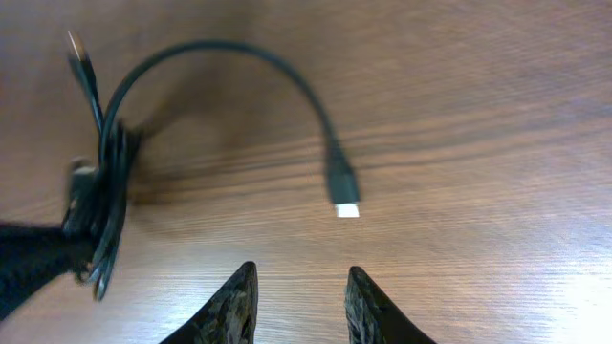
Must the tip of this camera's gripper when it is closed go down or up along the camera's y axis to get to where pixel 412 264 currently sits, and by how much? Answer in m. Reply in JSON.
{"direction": "down", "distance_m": 0.027}

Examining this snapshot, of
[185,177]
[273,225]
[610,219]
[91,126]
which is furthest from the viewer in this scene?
[91,126]

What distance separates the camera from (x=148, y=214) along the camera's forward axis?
29.6 cm

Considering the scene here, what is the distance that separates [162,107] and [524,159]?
281 mm

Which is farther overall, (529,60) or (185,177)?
(185,177)

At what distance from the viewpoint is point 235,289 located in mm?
76

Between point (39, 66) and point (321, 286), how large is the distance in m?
0.39

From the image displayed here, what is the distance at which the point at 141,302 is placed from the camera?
310mm

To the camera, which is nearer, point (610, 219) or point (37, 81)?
point (610, 219)

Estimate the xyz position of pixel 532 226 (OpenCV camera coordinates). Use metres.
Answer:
(0.132, 0.033, 0.178)

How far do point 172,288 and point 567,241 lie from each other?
1.000 ft

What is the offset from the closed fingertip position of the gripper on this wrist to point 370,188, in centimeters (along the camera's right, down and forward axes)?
(4.6, -2.2, 11.8)

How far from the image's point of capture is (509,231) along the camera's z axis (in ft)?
0.60

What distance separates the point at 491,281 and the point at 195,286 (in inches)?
9.25

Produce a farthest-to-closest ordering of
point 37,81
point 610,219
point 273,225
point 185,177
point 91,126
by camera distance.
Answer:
point 37,81
point 91,126
point 185,177
point 273,225
point 610,219

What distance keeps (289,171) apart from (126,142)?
0.560 feet

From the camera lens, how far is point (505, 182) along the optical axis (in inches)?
7.15

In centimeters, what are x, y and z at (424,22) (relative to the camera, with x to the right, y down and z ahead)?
(7.6, -9.3, 19.3)

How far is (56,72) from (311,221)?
332 millimetres

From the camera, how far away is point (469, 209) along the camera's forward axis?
19.0 cm

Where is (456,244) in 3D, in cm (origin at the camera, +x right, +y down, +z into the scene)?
(9.6, 4.6, 19.4)

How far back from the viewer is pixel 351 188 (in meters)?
0.21

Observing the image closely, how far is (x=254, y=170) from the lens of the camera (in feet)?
0.81

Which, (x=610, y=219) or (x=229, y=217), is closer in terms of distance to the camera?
(x=610, y=219)

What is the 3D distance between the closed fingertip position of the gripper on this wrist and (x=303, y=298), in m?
0.16

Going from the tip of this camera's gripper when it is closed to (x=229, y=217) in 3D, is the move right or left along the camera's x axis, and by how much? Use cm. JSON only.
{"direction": "left", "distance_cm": 6.2}

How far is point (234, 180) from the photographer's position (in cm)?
25.5
